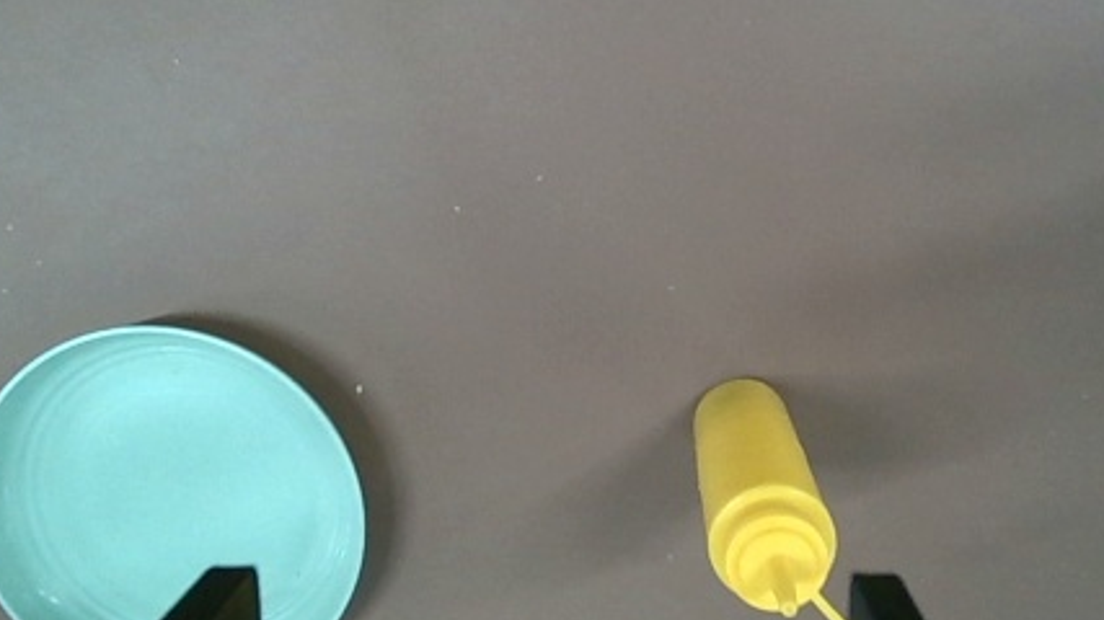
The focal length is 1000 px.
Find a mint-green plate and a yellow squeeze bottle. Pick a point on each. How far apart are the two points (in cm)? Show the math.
Mint-green plate: at (148, 458), depth ~ 50.7 cm
Yellow squeeze bottle: at (769, 525), depth ~ 35.9 cm
Gap in the image plane ~ 29.5 cm
Depth gap = 50.7 - 35.9 = 14.8 cm
Total distance = sqrt(gap in the image plane**2 + depth gap**2) = sqrt(29.5**2 + 14.8**2) = 33.0 cm
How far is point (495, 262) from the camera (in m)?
0.493
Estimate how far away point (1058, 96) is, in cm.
47.3
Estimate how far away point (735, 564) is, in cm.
36.0
